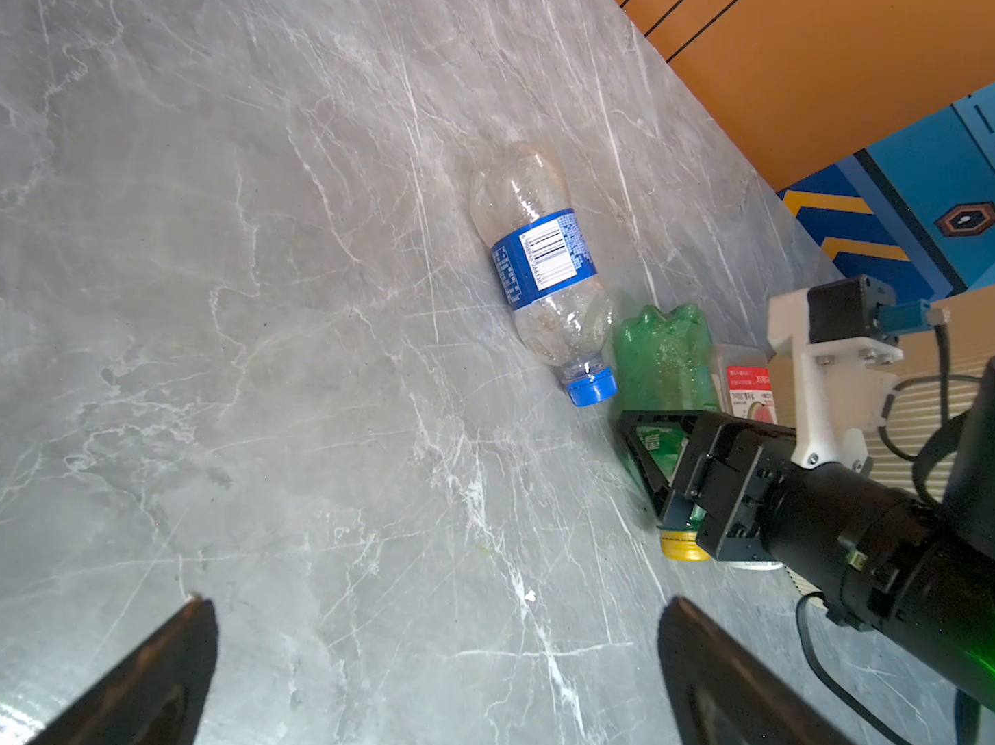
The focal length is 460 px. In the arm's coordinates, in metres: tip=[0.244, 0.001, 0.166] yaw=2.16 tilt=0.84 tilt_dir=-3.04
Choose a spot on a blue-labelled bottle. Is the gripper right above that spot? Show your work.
Blue-labelled bottle: at (546, 274)
Where the gripper would land: (290, 549)
Offset right in the picture ≈ 0.126 m
Offset up in the picture ≈ 0.141 m
Picture right, in the arm's axes = (cos(yaw), sin(yaw)) = (cos(2.16), sin(2.16)) = (-0.556, 0.831)
Picture up, in the arm's axes = (-sin(yaw), cos(yaw)) = (-0.831, -0.556)
Move = offset right · picture right + offset up · picture up = 0.126 · (-0.556, 0.831) + 0.141 · (-0.831, -0.556) = (-0.187, 0.026) m
Goal = tip + move = (0.244, 0.001) + (-0.187, 0.026) = (0.057, 0.027) m
Distance to move = √((-0.187)² + 0.026²) = 0.189 m
Lined up (within 0.02 m)? 0.189 ≥ 0.02, so no
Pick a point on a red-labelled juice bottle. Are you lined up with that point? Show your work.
Red-labelled juice bottle: at (749, 387)
Where the gripper would land: (290, 549)
Offset right in the picture ≈ 0.322 m
Offset up in the picture ≈ 0.096 m
Picture right, in the arm's axes = (cos(yaw), sin(yaw)) = (cos(2.16), sin(2.16)) = (-0.556, 0.831)
Picture up, in the arm's axes = (-sin(yaw), cos(yaw)) = (-0.831, -0.556)
Move = offset right · picture right + offset up · picture up = 0.322 · (-0.556, 0.831) + 0.096 · (-0.831, -0.556) = (-0.259, 0.214) m
Goal = tip + move = (0.244, 0.001) + (-0.259, 0.214) = (-0.015, 0.215) m
Distance to move = √((-0.259)² + 0.214²) = 0.336 m
Lined up (within 0.02 m)? 0.336 ≥ 0.02, so no
